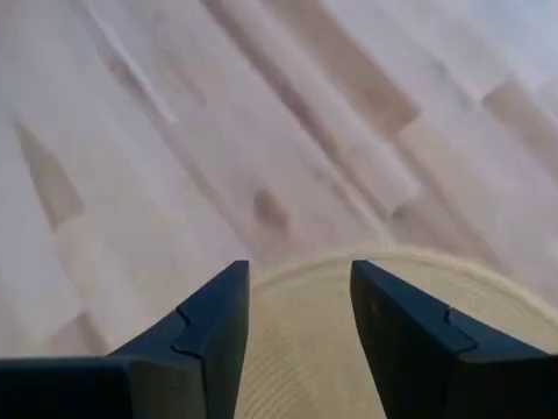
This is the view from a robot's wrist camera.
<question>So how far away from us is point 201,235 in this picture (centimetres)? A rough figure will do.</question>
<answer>Around 29 cm.</answer>
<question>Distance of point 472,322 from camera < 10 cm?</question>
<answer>yes</answer>
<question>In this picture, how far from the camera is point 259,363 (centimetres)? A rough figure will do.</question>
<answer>Roughly 27 cm from the viewpoint.</answer>
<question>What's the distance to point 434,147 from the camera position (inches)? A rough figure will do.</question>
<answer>Estimated at 12 in.</answer>
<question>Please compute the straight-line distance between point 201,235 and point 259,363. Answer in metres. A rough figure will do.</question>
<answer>Close to 0.10 m.</answer>
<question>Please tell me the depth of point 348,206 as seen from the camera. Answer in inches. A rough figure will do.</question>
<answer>12 in.</answer>
